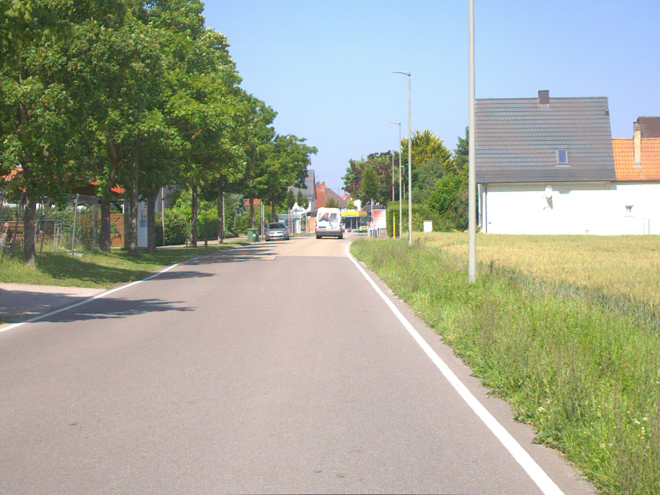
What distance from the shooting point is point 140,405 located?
1180 cm

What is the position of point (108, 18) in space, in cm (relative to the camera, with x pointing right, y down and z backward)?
(-570, -586, -3642)

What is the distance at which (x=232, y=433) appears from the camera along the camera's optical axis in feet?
33.6

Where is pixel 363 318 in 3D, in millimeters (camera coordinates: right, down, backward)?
(523, 1102, -22203)

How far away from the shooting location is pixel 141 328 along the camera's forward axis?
2019 centimetres

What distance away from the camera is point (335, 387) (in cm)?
1312

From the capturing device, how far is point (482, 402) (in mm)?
12181

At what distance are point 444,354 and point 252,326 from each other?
4.59 metres

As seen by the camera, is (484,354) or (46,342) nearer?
(484,354)

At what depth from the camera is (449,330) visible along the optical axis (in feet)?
64.1

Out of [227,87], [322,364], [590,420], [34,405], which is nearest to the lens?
[590,420]

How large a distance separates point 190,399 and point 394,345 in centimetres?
584

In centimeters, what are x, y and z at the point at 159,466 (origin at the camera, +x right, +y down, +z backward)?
(-108, 137, -892)

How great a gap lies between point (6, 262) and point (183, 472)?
27.1m

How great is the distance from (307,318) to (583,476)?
1390 cm

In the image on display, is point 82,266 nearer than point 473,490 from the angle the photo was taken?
No

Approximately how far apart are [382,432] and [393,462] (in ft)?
4.21

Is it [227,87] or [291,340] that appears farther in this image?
[227,87]

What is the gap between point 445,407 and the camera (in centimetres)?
1177

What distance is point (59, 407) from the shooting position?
11601mm

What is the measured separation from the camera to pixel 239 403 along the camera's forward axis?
11926mm

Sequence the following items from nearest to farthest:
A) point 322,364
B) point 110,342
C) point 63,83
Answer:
point 322,364, point 110,342, point 63,83

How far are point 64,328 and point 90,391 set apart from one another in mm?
7455
